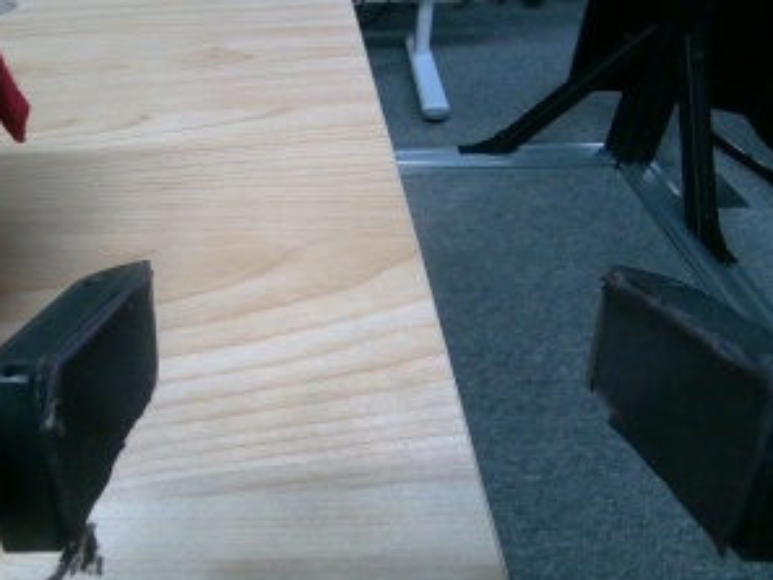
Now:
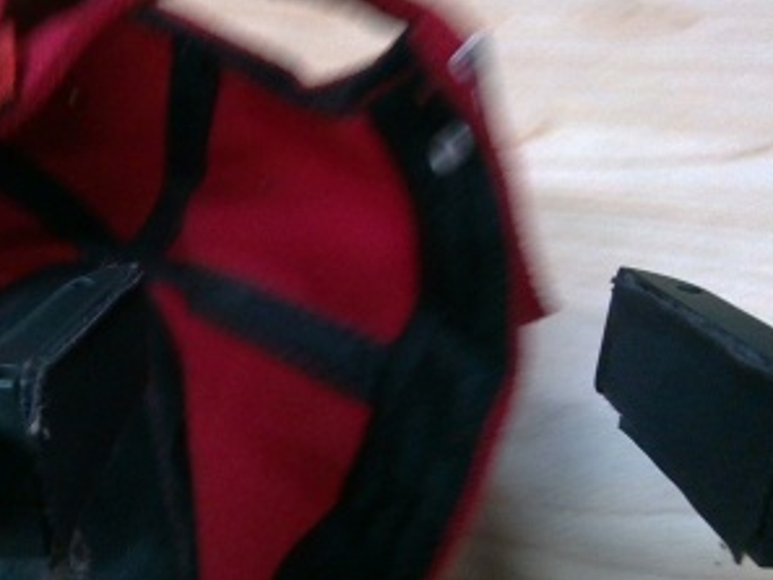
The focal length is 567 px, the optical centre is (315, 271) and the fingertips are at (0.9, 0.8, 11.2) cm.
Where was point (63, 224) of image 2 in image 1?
out of view
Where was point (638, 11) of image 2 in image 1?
[217, 55]
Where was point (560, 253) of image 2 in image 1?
[141, 177]
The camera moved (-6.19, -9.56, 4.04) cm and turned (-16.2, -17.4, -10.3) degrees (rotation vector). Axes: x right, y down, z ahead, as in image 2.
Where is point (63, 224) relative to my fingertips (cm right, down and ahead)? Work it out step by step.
Same point in image 1: out of view, so can't triangulate
Estimated depth ≈ 18.7 cm
Right of the camera = (x − centre x) × depth / focal length = (63 − 315) × 18.7 / 567 = -8.3 cm
Down from the camera = (y − centre y) × depth / focal length = (224 − 271) × 18.7 / 567 = -1.6 cm
Offset = (right, down, depth) − fingertips = (-8.3, -1.6, 18.7) − (0.9, 0.8, 11.2) = (-9.2, -2.4, 7.5) cm
Between the fingers? no
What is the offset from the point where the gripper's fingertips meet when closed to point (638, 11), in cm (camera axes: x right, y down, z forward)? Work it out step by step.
Same point in image 1: (217, 55)
Lens distortion: small
Corrected for the turn = (217, 55) rotated by (16.2, 17.4, 10.3) degrees = (453, -160)
Parallax in x = 453 − 638 = -185 px
Pixels from centre = 453 − 315 = 138 px
Depth = (focal length × move right − pixels from centre × move ahead) / parallax = (567 × (-6.19) − 138 × 4.04) / (-185) = (-3509.73 − 557.52) / (-185) = -4067.25 / (-185) = 22.0 cm
Right of the camera ≈ 12.7 cm
Down from the camera ≈ -10.2 cm
Offset = (right, down, depth) − fingertips = (12.7, -10.2, 22.0) − (0.9, 0.8, 11.2) = (11.8, -11.0, 10.8) cm
Between the fingers? no
